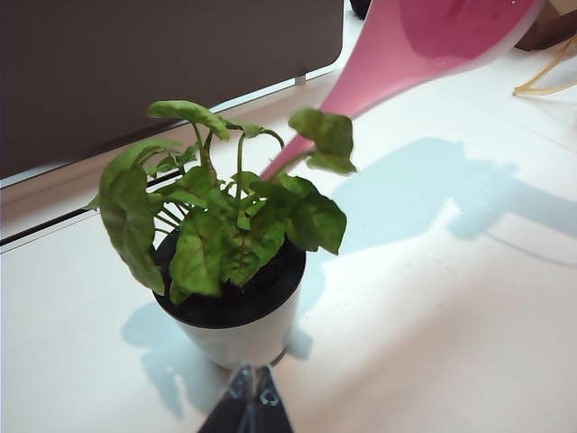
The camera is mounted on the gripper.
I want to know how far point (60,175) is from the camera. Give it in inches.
26.0
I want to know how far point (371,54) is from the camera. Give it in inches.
13.2
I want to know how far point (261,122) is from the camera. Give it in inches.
29.6
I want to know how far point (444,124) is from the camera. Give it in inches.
28.3
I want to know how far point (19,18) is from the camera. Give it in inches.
20.1
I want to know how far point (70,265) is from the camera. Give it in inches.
20.6
